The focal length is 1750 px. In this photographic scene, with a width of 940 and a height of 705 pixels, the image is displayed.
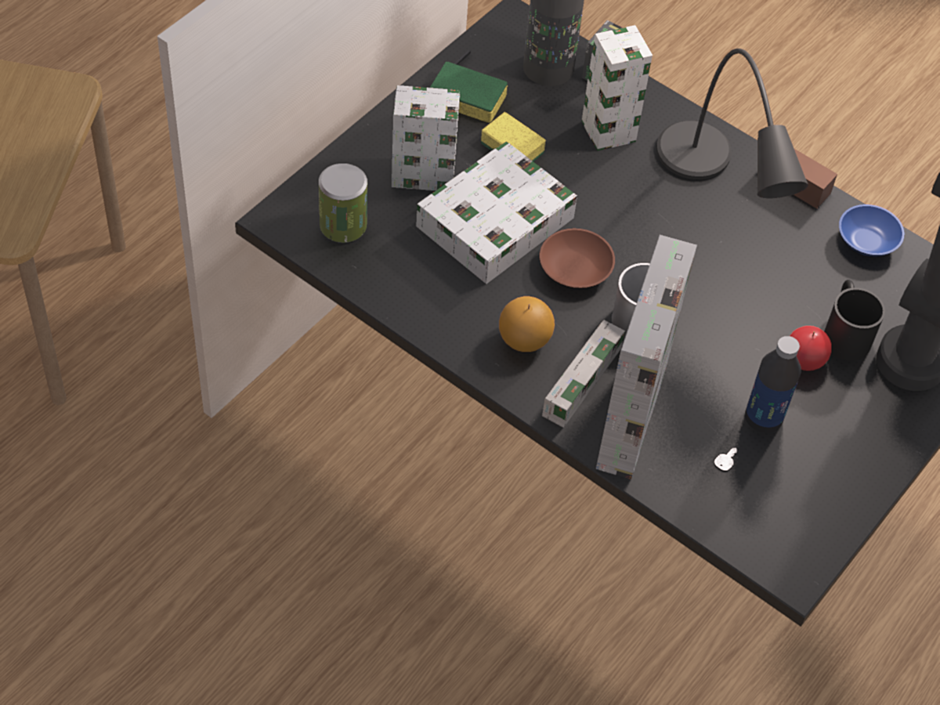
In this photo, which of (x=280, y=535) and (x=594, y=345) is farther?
(x=280, y=535)

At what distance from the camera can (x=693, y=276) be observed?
2743 millimetres

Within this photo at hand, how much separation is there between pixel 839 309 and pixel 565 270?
16.70 inches

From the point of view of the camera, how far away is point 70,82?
3.163 m

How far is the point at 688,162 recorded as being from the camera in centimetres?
286.0

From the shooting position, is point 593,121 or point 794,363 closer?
point 794,363

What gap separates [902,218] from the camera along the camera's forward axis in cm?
369.3

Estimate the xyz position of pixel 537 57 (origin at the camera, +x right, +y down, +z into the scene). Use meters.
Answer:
(0.113, -0.493, 2.925)

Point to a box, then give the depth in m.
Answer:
(583, 374), 2.565 m

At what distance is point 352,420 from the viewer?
3.320 metres

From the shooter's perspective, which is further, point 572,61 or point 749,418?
point 572,61

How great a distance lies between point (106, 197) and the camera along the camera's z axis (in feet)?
11.126

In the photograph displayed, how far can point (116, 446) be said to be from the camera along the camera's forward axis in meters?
3.257

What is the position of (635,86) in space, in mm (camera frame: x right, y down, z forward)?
(264, -424, 2789)

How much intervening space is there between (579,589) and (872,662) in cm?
52.9

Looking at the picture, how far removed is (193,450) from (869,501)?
1.319 m

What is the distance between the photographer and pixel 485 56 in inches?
118.18

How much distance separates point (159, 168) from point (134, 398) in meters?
0.581
